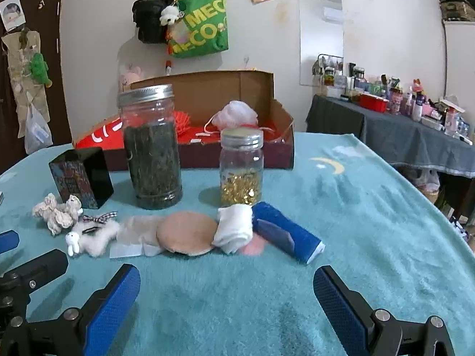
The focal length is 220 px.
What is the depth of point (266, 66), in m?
1.139
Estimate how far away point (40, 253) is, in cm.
16.7
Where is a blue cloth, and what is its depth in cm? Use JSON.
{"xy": [226, 348], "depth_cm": 10.8}
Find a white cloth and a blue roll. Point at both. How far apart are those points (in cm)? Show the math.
White cloth: pixel (234, 234), depth ≈ 16.6 cm
Blue roll: pixel (278, 229), depth ≈ 17.8 cm
Difference across the image ≈ 3.7 cm
Depth difference = 17.8 - 16.6 = 1.2 cm
Straight-line distance = √(difference across the image² + depth difference²) = √(3.7² + 1.2²) = 3.9 cm
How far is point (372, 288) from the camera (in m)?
0.131
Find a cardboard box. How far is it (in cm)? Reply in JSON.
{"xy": [202, 94], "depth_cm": 48.3}
